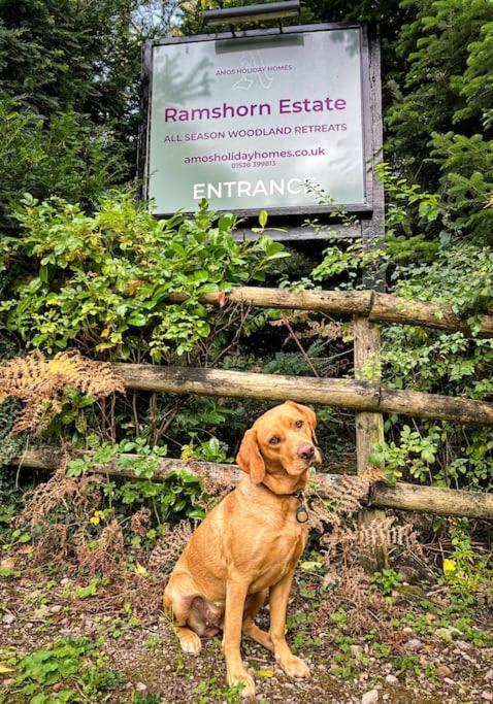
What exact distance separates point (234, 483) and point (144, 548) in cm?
75

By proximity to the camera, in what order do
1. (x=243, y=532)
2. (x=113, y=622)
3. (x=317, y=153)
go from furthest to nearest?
(x=317, y=153), (x=113, y=622), (x=243, y=532)

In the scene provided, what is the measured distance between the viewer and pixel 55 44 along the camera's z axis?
6.08 metres

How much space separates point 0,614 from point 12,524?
2.89 feet

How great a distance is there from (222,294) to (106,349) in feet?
3.11

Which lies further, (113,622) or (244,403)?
(244,403)

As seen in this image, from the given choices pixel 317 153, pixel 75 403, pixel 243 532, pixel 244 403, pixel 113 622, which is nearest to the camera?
pixel 243 532

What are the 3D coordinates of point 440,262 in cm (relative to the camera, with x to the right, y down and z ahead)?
(138, -64, 391)

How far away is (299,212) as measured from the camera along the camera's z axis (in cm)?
550

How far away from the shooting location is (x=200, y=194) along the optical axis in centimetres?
583

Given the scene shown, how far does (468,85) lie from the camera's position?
385 cm

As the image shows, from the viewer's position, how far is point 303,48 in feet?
19.2

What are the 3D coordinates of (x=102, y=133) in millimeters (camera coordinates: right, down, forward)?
(-1642, -2496, 6285)

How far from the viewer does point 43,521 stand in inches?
143

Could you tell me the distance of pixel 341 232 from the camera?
5.59 m

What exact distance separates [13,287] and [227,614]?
2896 mm

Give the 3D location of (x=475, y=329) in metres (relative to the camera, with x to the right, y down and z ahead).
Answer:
(1.43, -0.14, 3.44)

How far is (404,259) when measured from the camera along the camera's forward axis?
458 cm

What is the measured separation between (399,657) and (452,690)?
0.28 meters

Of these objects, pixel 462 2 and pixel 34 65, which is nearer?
pixel 462 2

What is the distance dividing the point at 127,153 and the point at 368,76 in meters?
3.28

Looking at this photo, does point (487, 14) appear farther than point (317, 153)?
No

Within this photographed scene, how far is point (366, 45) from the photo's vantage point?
5.75 m
